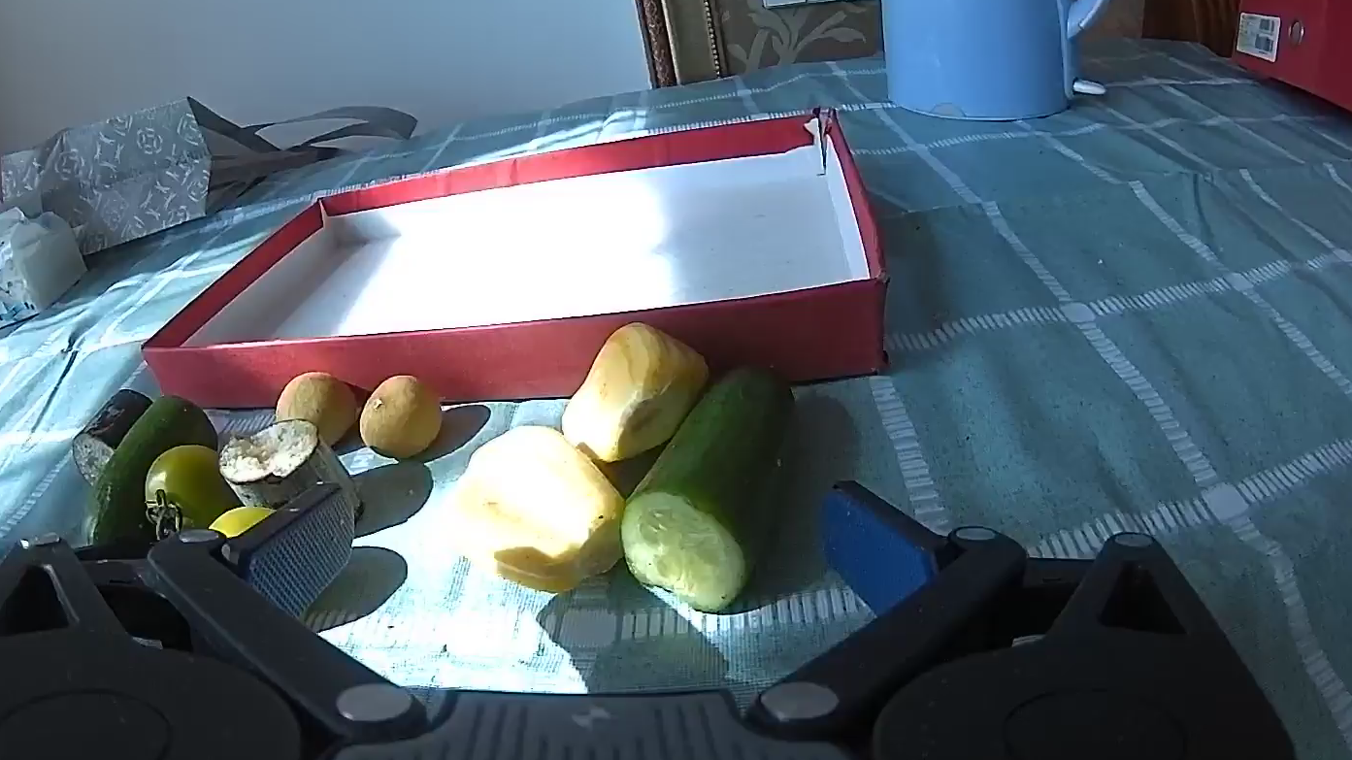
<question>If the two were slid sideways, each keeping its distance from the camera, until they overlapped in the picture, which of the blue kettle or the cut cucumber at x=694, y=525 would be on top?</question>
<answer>the cut cucumber</answer>
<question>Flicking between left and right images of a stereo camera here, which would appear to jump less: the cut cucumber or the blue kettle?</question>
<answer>the blue kettle</answer>
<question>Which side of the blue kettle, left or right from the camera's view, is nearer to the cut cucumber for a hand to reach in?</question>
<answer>left</answer>
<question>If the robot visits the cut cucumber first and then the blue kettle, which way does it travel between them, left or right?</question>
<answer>right</answer>
